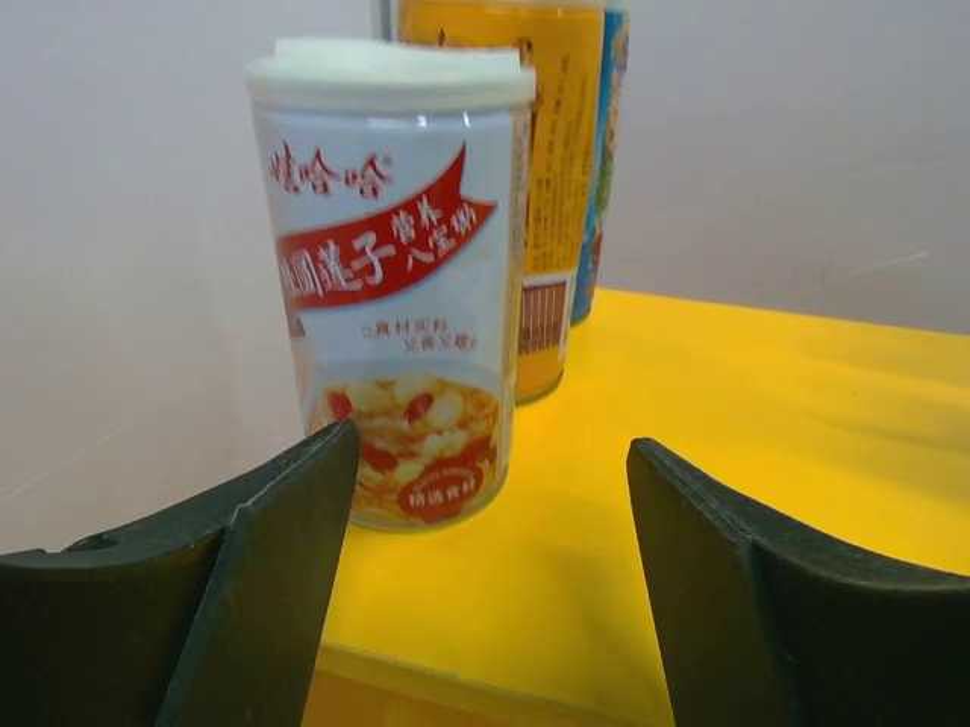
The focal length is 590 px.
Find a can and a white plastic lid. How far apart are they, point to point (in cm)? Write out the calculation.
Can: pixel (391, 144), depth ≈ 11.7 cm
White plastic lid: pixel (314, 74), depth ≈ 11.5 cm
Difference in the image plane ≈ 2.0 cm
Depth difference = 11.7 - 11.5 = 0.2 cm
Distance = sqrt(difference in the image plane^2 + depth difference^2) = sqrt(2.0^2 + 0.2^2) = 2.0 cm
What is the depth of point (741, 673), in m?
0.081
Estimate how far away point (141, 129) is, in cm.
35.6
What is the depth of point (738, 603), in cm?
8.2
